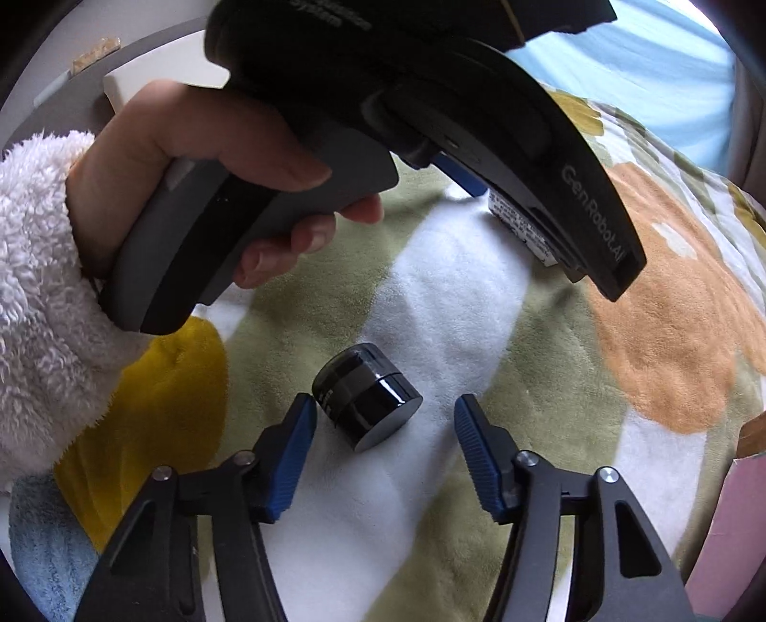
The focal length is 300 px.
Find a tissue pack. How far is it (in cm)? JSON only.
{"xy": [520, 225], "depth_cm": 14.8}
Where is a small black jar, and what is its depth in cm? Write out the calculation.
Location: (366, 396)
Endpoints: (331, 421), (397, 368)
Span in pixels = sqrt((397 - 331)**2 + (421 - 368)**2) = 85 px
Actual span ~ 3.2 cm
Depth = focal length * actual span / span in pixels = 300 * 3.2 / 85 = 11.3 cm
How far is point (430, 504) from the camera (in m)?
0.103
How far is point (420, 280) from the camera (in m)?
0.144
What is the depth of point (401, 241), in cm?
15.7
